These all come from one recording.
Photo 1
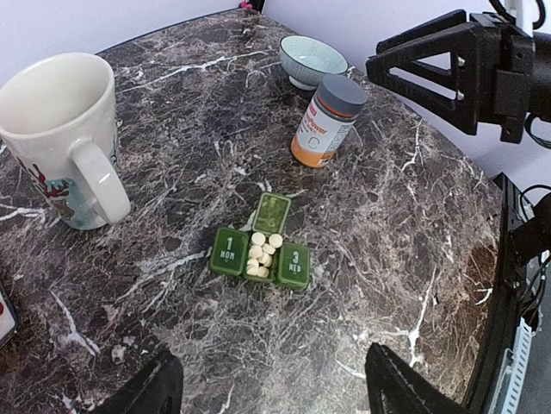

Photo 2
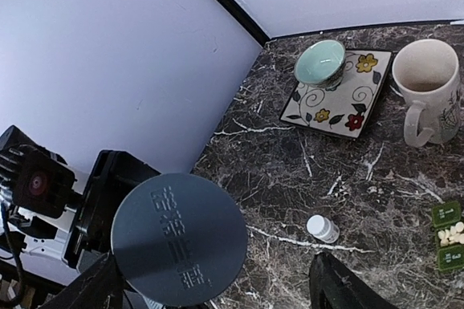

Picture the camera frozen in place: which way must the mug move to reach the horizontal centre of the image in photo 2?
left

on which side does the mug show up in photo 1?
left

